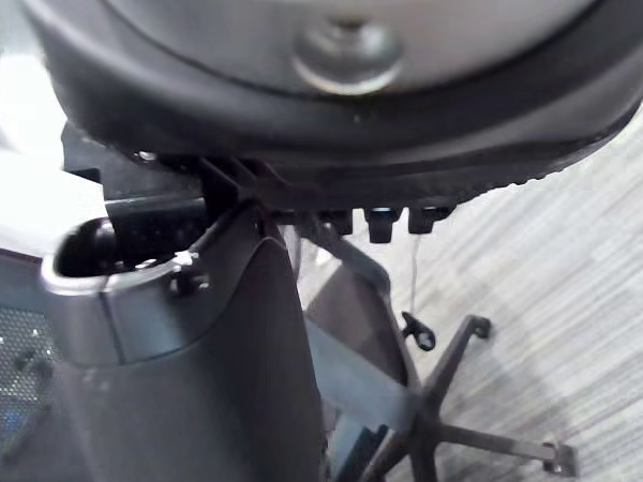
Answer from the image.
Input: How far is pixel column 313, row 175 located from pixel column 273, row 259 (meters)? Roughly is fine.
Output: It's about 0.02 meters.
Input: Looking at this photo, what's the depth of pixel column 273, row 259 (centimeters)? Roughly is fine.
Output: Roughly 7 centimeters from the viewpoint.
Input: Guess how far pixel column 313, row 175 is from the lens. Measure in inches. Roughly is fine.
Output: It's about 3 inches away.
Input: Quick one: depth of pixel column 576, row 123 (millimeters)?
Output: Depth: 58 millimeters.
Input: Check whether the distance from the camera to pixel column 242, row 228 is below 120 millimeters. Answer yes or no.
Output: Yes
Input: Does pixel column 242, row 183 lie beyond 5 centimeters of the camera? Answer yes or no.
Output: Yes
